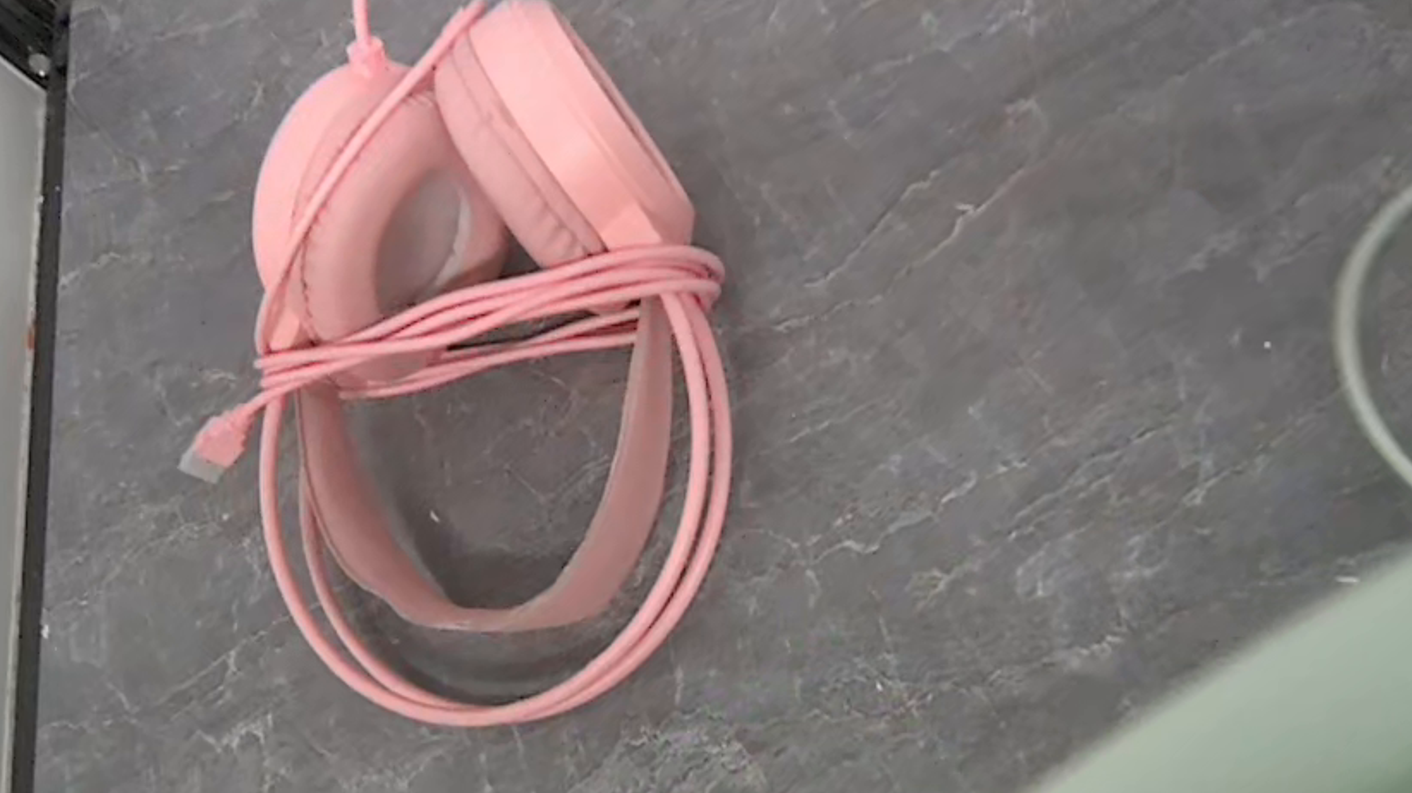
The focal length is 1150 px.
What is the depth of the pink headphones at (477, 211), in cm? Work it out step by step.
Physical size ≈ 15.5 cm
Edges: (264, 157), (722, 274)
Size in pixels = sqrt((722 - 264)^2 + (274 - 157)^2) = 473 px
Distance from the camera = focal length * physical size / size in pixels = 1150 * 15.5 / 473 = 37.7 cm
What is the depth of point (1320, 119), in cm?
36.5
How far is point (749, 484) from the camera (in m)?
0.402
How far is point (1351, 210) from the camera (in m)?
0.355
